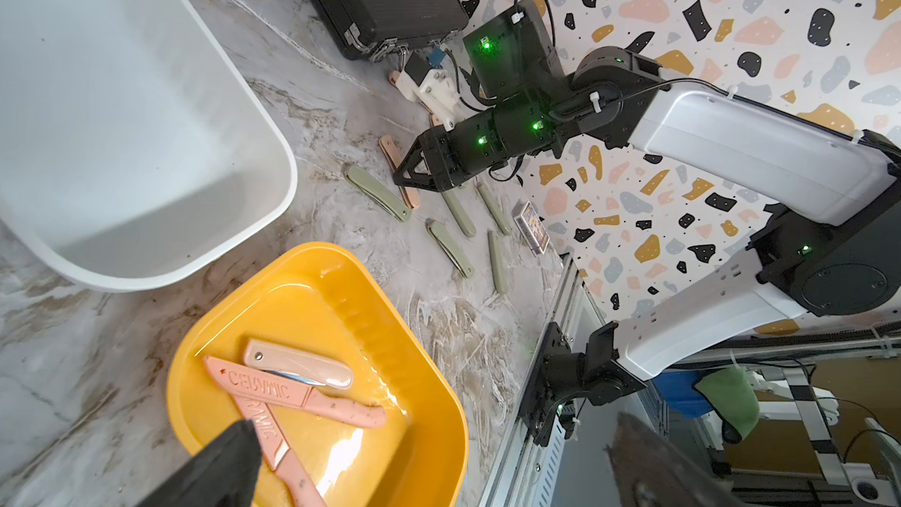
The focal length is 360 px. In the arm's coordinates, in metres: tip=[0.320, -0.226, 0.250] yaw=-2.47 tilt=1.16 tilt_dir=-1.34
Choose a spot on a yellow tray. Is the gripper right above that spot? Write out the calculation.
Yellow tray: at (386, 475)
Going straight down, the gripper lands at: (194, 442)
Error right in the image ≈ 0.163 m
Error up in the image ≈ -0.023 m
Image right, in the arm's axes = (cos(yaw), sin(yaw)) = (cos(-2.47), sin(-2.47)) = (-0.783, -0.622)
Image up, in the arm's axes = (-sin(yaw), cos(yaw)) = (0.622, -0.783)
Move = error right × image right + error up × image up = 0.163 × (-0.783, -0.622) + (-0.023) × (0.622, -0.783) = (-0.142, -0.083) m
New position = tip + move = (0.320, -0.226) + (-0.142, -0.083) = (0.178, -0.309) m
Distance to move = √((-0.142)² + (-0.083)²) = 0.164 m
Lined up (within 0.02 m)? 0.164 ≥ 0.02, so no
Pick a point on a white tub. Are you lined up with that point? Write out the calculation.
White tub: at (104, 129)
Going straight down, the gripper lands at: (194, 442)
Error right in the image ≈ -0.113 m
Error up in the image ≈ 0.183 m
Image right, in the arm's axes = (cos(yaw), sin(yaw)) = (cos(-2.47), sin(-2.47)) = (-0.783, -0.622)
Image up, in the arm's axes = (-sin(yaw), cos(yaw)) = (0.622, -0.783)
Move = error right × image right + error up × image up = -0.113 × (-0.783, -0.622) + 0.183 × (0.622, -0.783) = (0.202, -0.073) m
New position = tip + move = (0.320, -0.226) + (0.202, -0.073) = (0.522, -0.299) m
Distance to move = √(0.202² + (-0.073)²) = 0.215 m
Lined up (within 0.02 m)? 0.215 ≥ 0.02, so no
